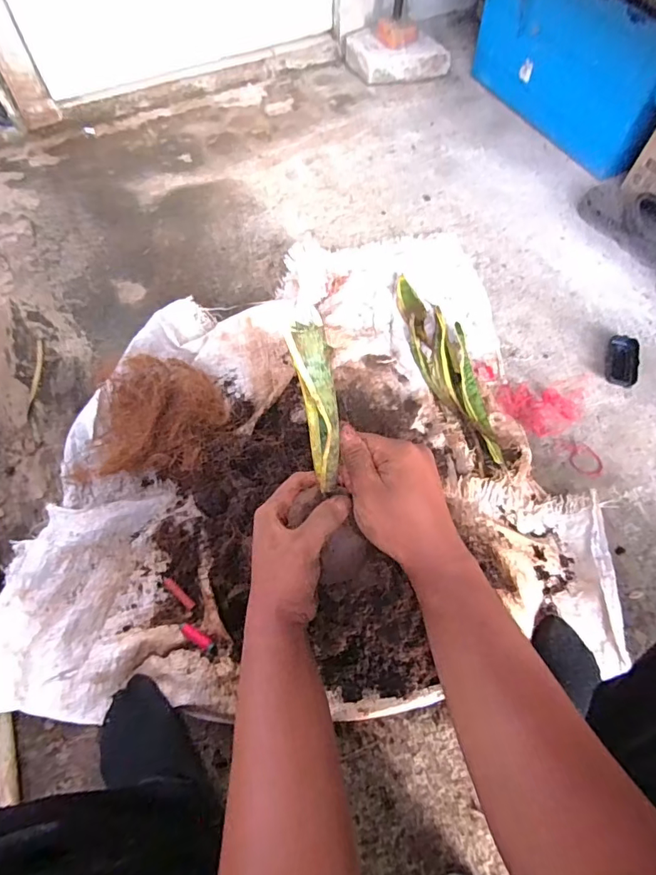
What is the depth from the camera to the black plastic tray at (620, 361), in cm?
89.1
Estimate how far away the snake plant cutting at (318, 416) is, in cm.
34.7
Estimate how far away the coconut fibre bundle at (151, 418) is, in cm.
78.2
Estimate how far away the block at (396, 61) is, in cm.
130.4
